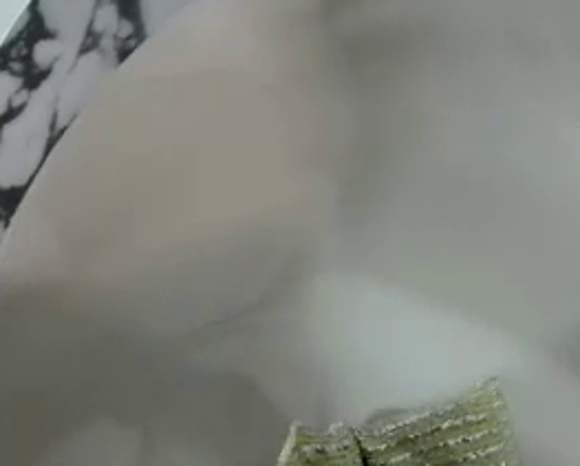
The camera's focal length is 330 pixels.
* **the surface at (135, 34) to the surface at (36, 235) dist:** 9.7 cm
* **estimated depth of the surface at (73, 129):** 13.4 cm
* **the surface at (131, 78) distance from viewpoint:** 14.5 cm
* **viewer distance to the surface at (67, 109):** 13.2 cm
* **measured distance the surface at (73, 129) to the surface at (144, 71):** 3.9 cm
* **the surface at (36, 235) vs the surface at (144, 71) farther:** the surface at (144, 71)
